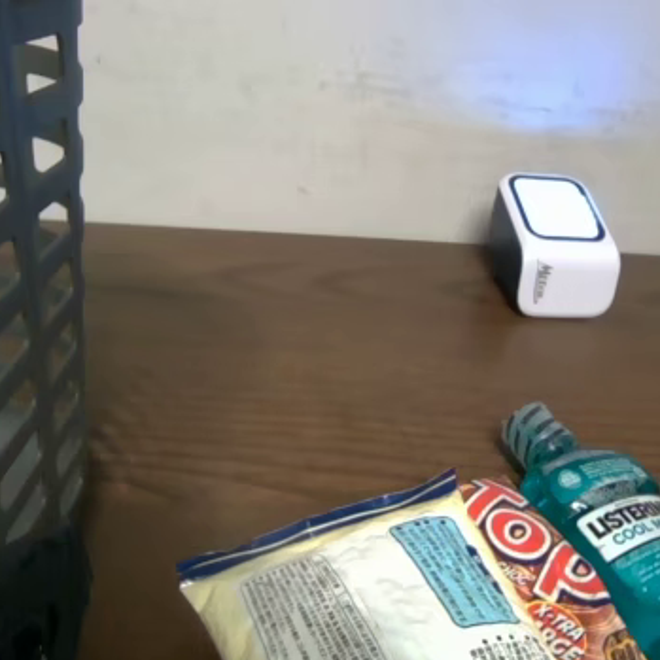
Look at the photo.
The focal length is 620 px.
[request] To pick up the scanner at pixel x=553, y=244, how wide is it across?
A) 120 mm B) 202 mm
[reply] A
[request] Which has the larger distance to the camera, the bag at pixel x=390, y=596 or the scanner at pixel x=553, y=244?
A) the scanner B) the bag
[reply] A
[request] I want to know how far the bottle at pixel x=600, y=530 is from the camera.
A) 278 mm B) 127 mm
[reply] A
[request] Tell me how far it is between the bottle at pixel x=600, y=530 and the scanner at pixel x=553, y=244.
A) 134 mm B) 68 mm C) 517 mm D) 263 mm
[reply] D
